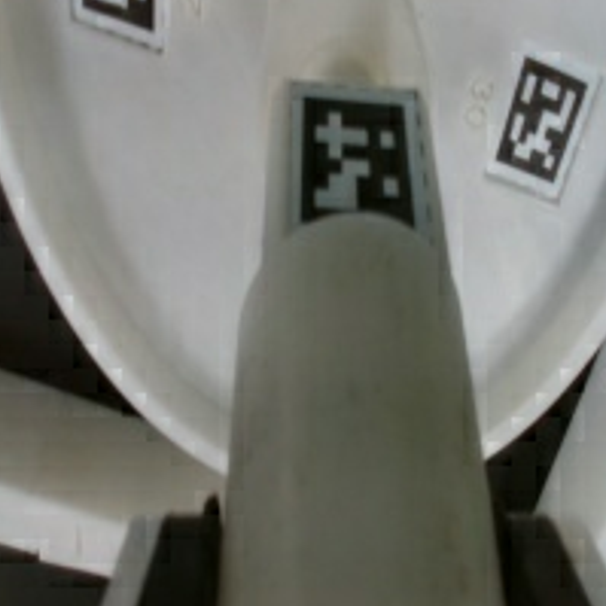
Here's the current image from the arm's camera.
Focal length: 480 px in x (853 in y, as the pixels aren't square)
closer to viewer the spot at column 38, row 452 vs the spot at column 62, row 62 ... the spot at column 62, row 62
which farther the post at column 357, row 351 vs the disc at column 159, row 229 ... the disc
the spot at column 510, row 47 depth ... 13.7 centimeters
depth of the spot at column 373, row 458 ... 6.9 centimeters
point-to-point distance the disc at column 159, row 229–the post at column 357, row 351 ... 10.8 centimeters
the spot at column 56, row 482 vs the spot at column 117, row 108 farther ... the spot at column 56, row 482
